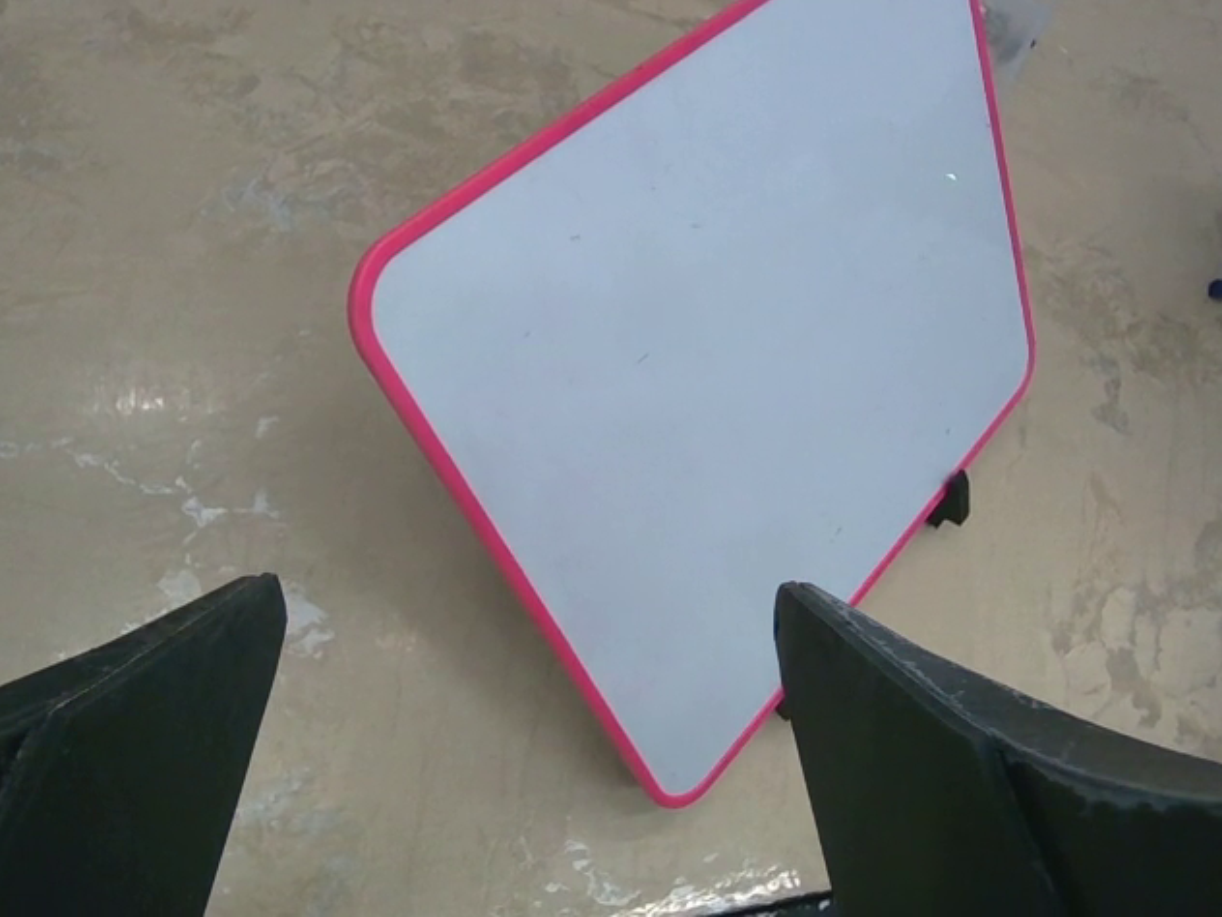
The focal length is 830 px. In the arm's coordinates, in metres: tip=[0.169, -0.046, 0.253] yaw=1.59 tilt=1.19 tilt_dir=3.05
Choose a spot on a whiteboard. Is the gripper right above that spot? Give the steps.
Whiteboard: pixel (697, 337)
Spot straight below the gripper: (396, 688)
Error right in the image ≈ 0.092 m
Error up in the image ≈ 0.123 m
Image right, in the arm's axes = (cos(yaw), sin(yaw)) = (cos(1.59), sin(1.59)) = (-0.019, 1.000)
Image up, in the arm's axes = (-sin(yaw), cos(yaw)) = (-1.000, -0.019)
Move = error right × image right + error up × image up = 0.092 × (-0.019, 1.000) + 0.123 × (-1.000, -0.019) = (-0.125, 0.090) m
Target = tip + move = (0.169, -0.046) + (-0.125, 0.090) = (0.044, 0.044) m
Distance to move = √((-0.125)² + 0.090²) = 0.154 m
Lined up (within 0.02 m)? 0.154 ≥ 0.02, so no
